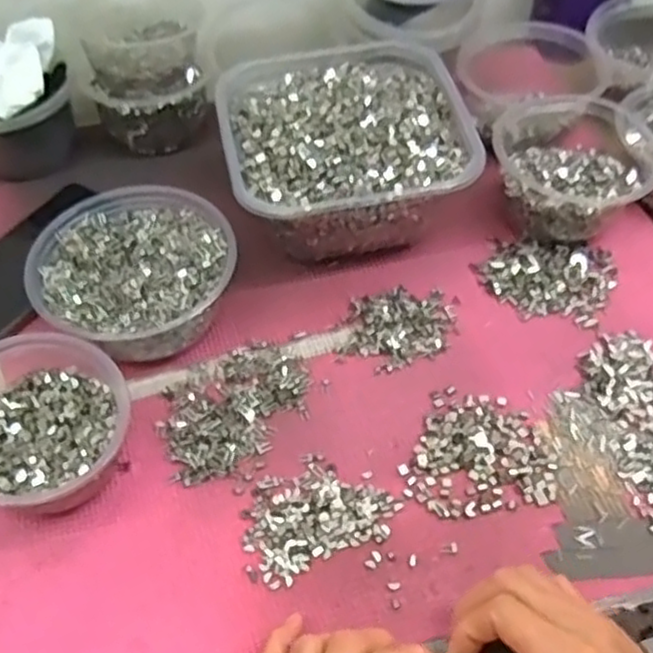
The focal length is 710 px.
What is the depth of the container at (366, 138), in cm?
54.2
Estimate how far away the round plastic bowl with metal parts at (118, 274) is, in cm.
49.7
